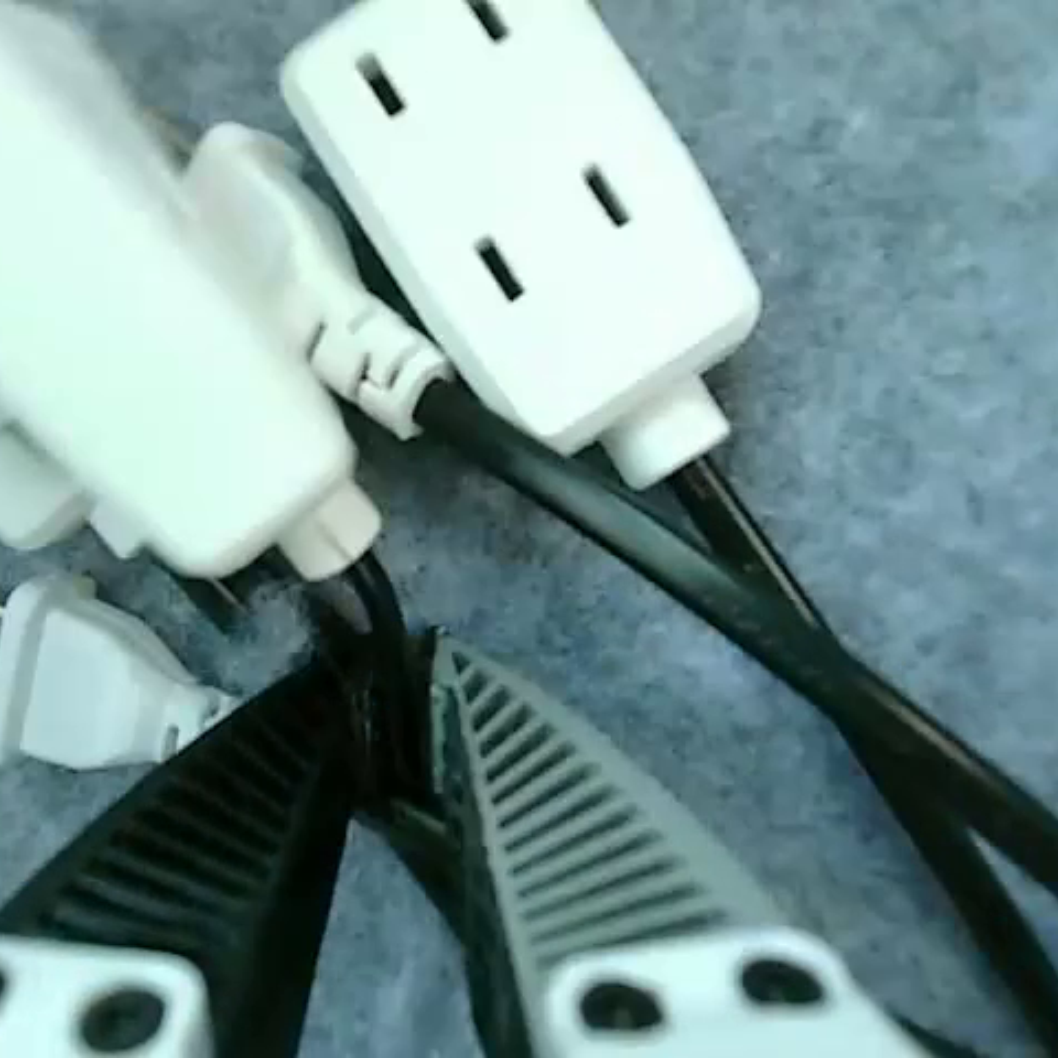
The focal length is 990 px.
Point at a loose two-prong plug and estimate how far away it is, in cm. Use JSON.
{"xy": [76, 673], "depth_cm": 13.7}
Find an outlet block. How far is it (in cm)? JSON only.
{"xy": [525, 210], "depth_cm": 10.3}
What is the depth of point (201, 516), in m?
0.100
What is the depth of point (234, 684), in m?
0.138
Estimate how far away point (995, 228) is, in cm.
11.2
